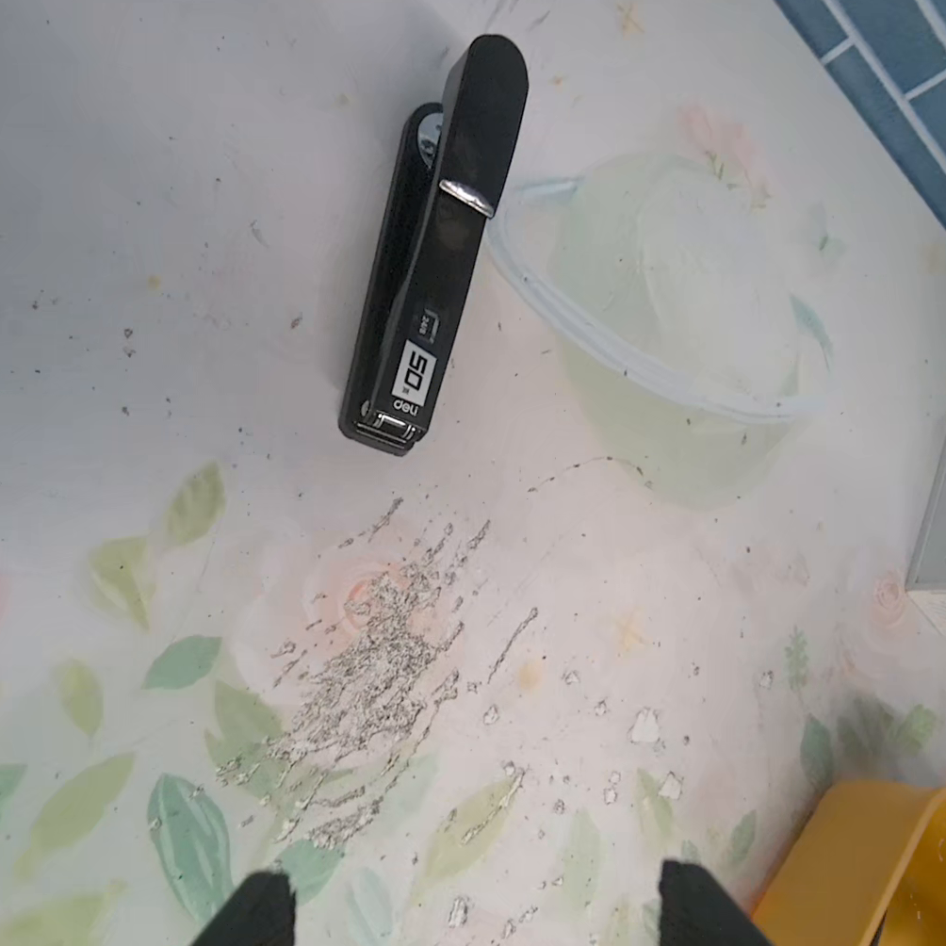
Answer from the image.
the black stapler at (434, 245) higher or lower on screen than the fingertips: higher
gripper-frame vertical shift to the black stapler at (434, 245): 0.06 m up
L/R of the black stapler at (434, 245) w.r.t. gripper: left
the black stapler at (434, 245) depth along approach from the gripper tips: 0.19 m
